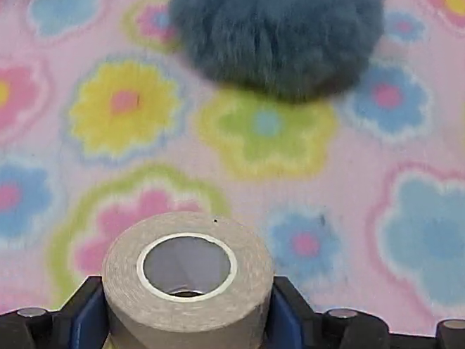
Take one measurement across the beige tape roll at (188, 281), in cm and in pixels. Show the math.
Physical size ≈ 4.2 cm
Edges: (103, 282), (265, 312)
Size in the image = √((265 - 103)² + (312 - 282)²) = 165 px
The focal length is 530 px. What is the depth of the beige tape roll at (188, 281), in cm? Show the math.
Distance = focal length × physical size / size in the image = 530 × 4.2 / 165 = 13.5 cm
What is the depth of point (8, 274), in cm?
18.1
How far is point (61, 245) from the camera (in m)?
0.189
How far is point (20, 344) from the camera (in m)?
0.089
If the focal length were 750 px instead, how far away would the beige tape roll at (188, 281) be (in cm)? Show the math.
Distance = focal length × physical size / size in the image = 750 × 4.2 / 165 = 19.1 cm
